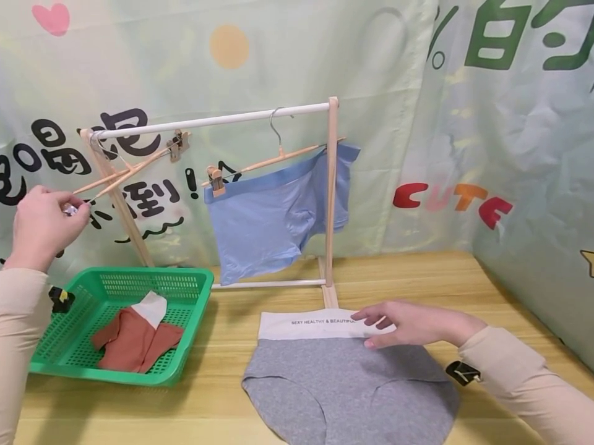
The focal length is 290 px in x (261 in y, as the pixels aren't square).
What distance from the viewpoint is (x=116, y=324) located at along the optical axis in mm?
597

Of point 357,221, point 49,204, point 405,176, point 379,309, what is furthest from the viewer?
point 357,221

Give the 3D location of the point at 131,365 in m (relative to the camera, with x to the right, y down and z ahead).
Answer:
(-0.320, 0.310, 0.524)

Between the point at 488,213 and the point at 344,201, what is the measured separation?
1.010ft

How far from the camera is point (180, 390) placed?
503 mm

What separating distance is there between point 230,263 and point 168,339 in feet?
0.807

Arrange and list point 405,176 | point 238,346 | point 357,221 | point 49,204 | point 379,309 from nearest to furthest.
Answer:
point 49,204
point 379,309
point 238,346
point 405,176
point 357,221

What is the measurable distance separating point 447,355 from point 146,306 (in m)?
0.620

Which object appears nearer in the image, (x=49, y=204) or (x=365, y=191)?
(x=49, y=204)

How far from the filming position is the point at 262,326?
2.026ft

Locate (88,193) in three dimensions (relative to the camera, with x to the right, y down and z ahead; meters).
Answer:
(-0.411, -0.064, 0.522)

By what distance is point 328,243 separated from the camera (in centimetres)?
62.1

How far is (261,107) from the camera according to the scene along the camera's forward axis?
1.735 ft

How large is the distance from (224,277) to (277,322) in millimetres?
184

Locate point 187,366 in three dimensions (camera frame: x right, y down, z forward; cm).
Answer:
(-21.5, 31.8, 55.2)

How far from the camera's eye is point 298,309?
65.9 cm

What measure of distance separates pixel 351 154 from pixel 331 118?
137 mm

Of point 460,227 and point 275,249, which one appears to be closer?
point 275,249

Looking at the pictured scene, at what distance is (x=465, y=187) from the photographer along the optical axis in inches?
27.27

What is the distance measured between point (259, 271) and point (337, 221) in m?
0.218

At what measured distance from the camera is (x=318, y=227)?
72.7 centimetres

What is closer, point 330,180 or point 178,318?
point 330,180

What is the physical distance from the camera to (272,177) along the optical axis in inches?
20.35
